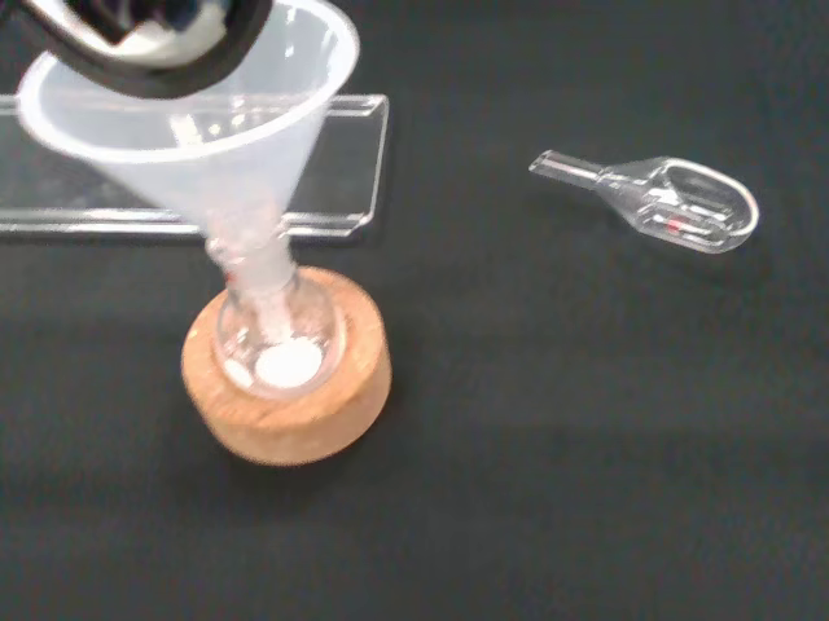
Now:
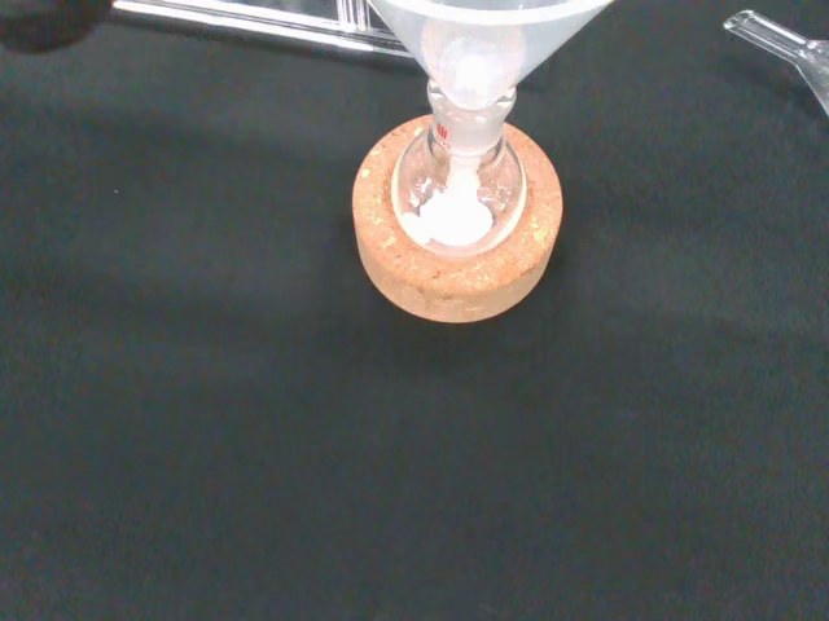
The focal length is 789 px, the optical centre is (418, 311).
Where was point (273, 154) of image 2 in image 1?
[123, 333]
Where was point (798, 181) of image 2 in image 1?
[615, 288]
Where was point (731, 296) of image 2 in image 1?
[564, 400]
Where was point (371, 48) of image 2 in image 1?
hidden
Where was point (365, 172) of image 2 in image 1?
[194, 333]
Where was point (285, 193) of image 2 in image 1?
[133, 367]
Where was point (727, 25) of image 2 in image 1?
[530, 167]
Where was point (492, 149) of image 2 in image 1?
[288, 286]
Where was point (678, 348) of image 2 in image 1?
[518, 456]
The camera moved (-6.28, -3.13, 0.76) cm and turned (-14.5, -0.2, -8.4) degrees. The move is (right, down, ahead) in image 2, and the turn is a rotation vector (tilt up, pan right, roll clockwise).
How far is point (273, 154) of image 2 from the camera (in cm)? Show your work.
In image 1: (123, 333)
Lens distortion: small
With the camera's turn undone = (123, 333) rotated by (14.5, 0.2, 8.4) degrees = (132, 86)
Parallax in x = 132 − 273 = -141 px
Pixels from centre = 132 − 418 = -286 px
Depth = (focal length × move right − pixels from centre × move ahead) ÷ parallax = (789 × (-6.28) − (-286) × 0.76) ÷ (-141) = (-4954.92 − (-217.36)) ÷ (-141) = -4737.56 ÷ (-141) = 33.6 cm
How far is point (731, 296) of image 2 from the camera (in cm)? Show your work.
In image 1: (564, 400)
Lens distortion: small
With the camera's turn undone = (564, 400) rotated by (14.5, 0.2, 8.4) degrees = (567, 221)
Parallax in x = 567 − 731 = -164 px
Pixels from centre = 567 − 418 = 149 px
Depth = (focal length × move right − pixels from centre × move ahead) ÷ parallax = (789 × (-6.28) − 149 × 0.76) ÷ (-164) = (-4954.92 − 113.24) ÷ (-164) = -5068.16 ÷ (-164) = 30.9 cm
